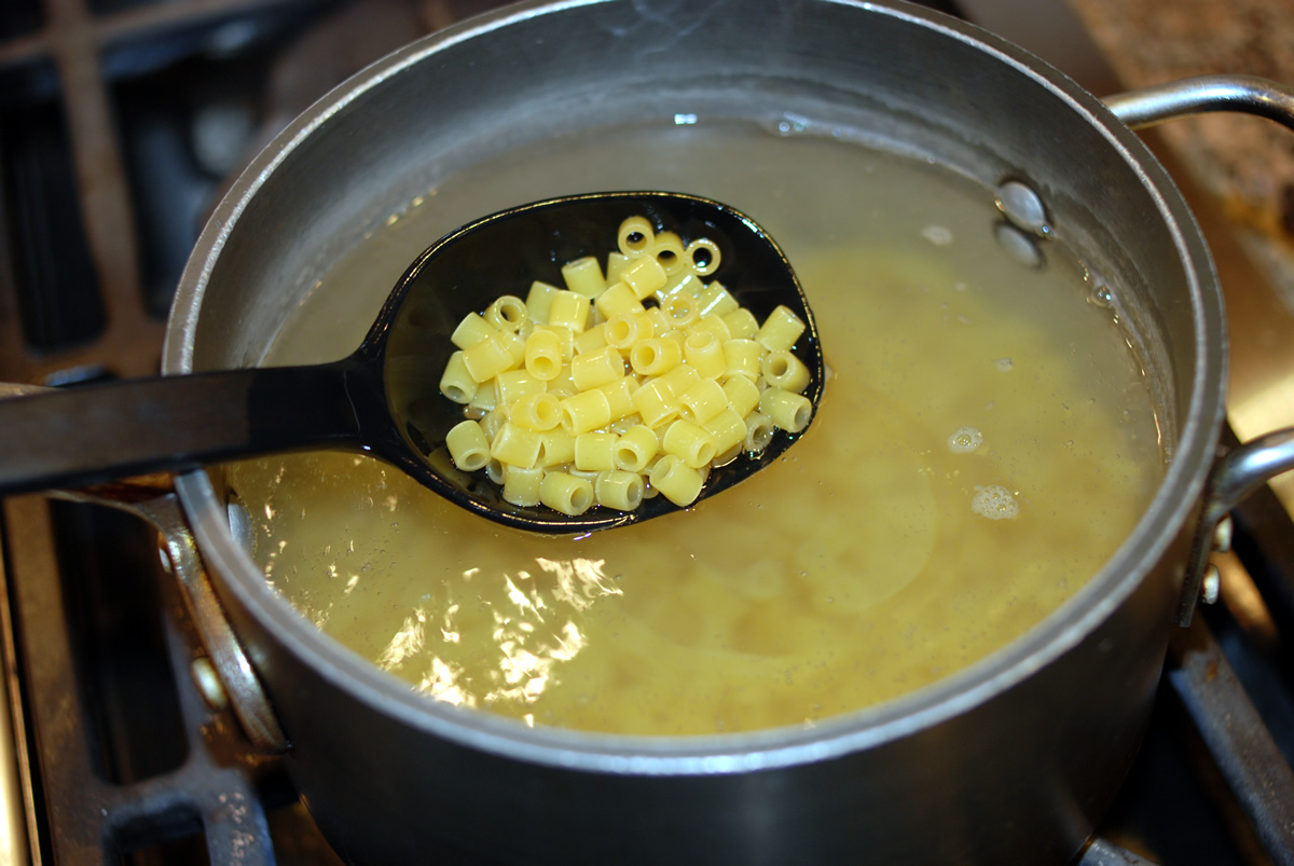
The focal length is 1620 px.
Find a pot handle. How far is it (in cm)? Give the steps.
Position in the image: (200, 606)
Edges: (129, 479), (277, 754)
Span in pixels = √((277 − 129)² + (754 − 479)²) = 312 px
Physical span ≈ 6.5 cm
Distance from the camera = focal length × physical span ÷ span in pixels = 1620 × 6.5 ÷ 312 = 33.8 cm
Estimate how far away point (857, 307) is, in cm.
41.1
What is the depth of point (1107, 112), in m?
0.365
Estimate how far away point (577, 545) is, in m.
0.374
